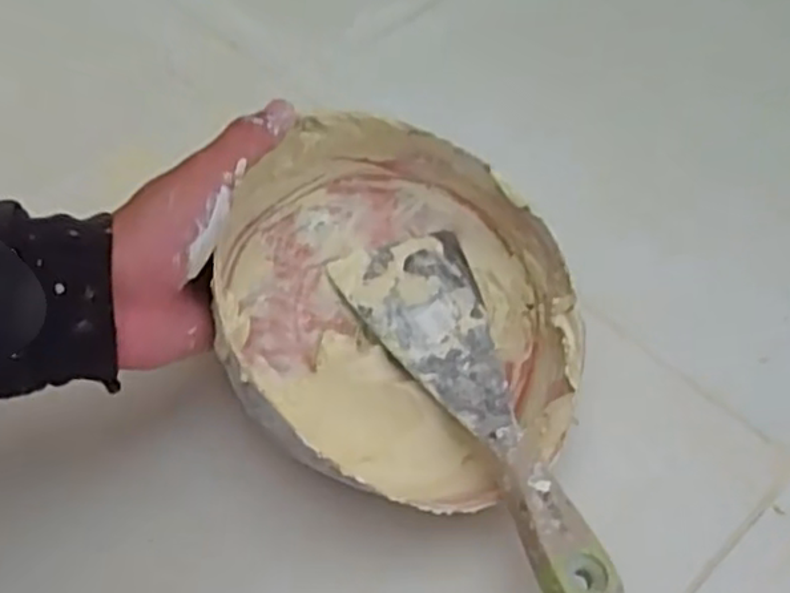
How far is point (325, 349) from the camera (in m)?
0.36
